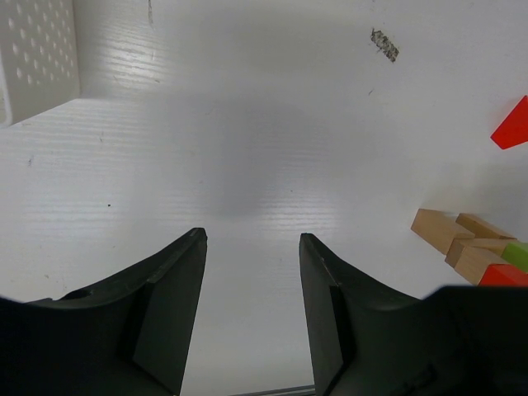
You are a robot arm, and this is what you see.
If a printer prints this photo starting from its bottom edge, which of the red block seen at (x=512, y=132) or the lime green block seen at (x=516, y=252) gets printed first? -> the lime green block
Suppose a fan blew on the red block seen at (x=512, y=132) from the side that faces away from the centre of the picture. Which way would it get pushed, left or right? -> left
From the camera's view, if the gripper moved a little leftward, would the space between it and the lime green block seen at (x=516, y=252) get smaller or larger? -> larger
